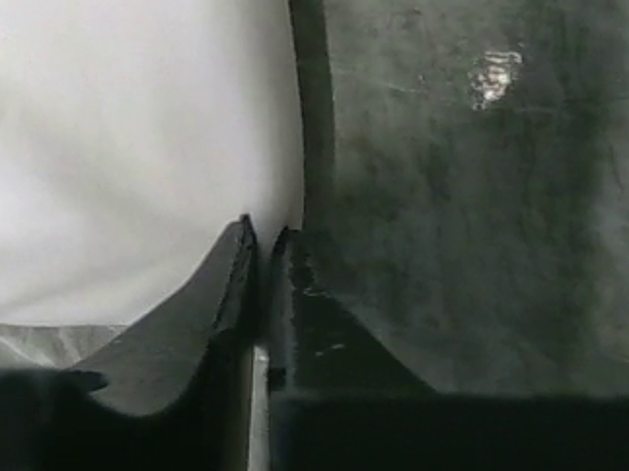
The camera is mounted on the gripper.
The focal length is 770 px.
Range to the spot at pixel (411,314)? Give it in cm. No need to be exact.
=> Approximately 15 centimetres
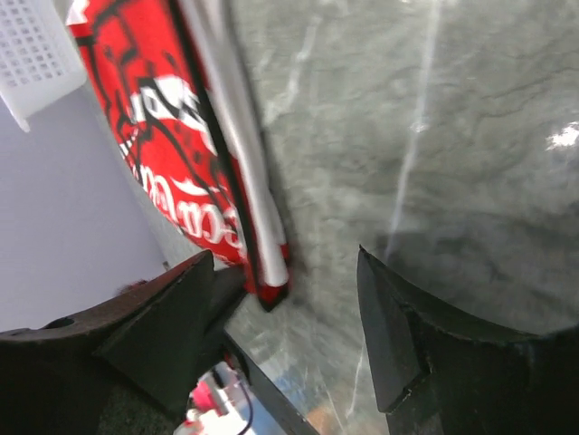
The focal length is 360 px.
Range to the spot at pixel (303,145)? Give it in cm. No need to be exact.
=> Approximately 16 centimetres
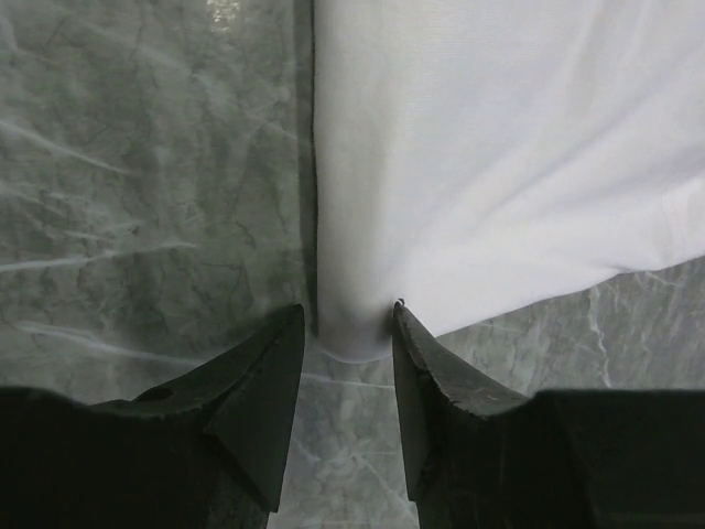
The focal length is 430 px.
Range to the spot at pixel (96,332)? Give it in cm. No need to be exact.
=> Approximately 12 centimetres
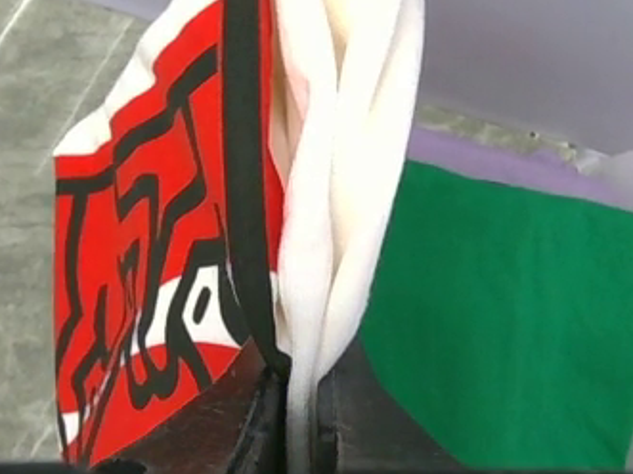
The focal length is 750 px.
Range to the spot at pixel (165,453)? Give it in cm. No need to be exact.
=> Approximately 8 centimetres
